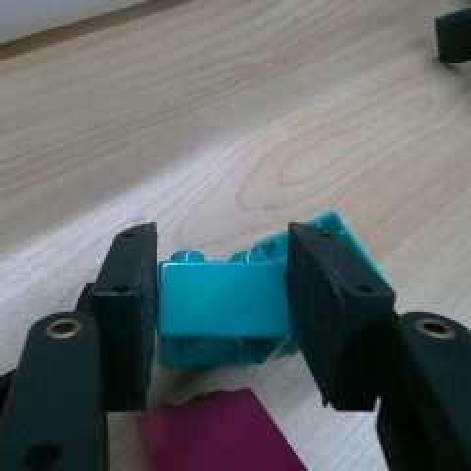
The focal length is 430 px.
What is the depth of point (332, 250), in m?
0.087
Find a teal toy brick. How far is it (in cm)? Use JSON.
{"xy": [220, 313], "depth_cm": 9.5}
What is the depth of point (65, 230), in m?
0.141
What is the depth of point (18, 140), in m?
0.155
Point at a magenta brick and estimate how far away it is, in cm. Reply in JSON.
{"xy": [218, 432], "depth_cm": 10.0}
